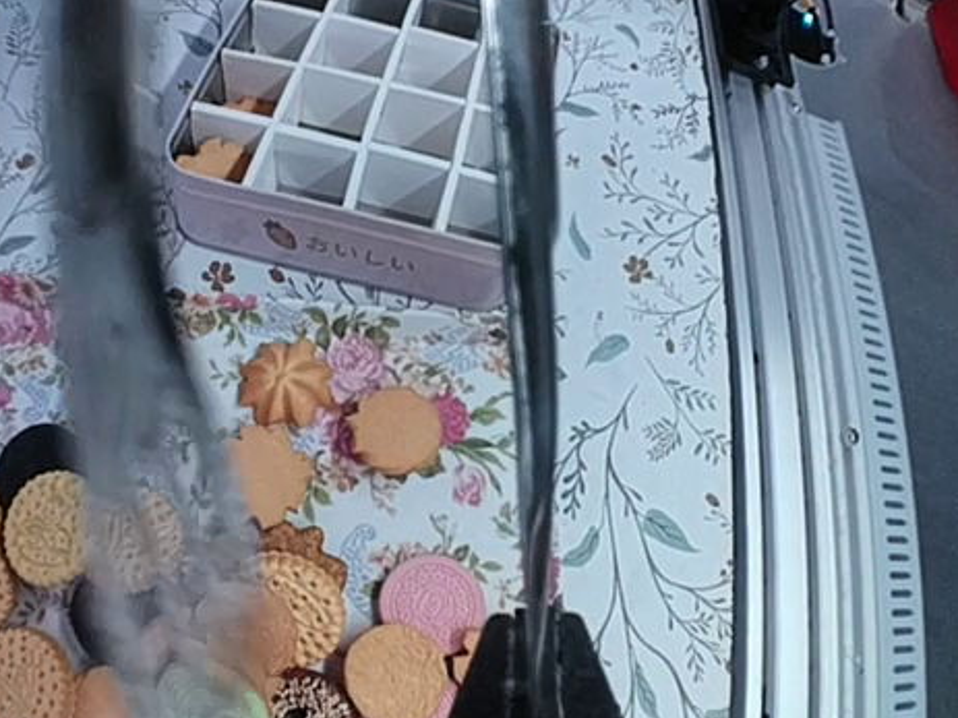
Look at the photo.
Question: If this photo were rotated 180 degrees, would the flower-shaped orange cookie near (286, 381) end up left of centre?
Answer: no

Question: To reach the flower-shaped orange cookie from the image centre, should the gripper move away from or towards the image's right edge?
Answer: away from

